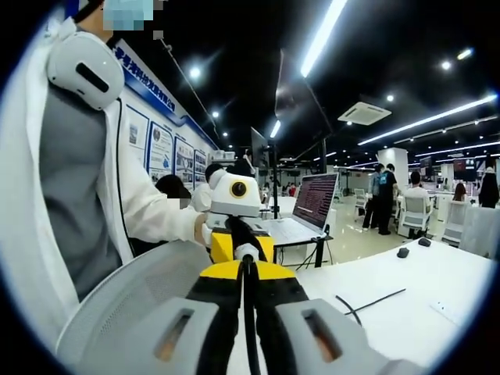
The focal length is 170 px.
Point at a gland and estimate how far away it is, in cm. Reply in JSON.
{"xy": [246, 251], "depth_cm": 13.6}
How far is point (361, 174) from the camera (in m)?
4.93
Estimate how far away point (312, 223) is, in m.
0.65
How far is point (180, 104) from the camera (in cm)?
264.0
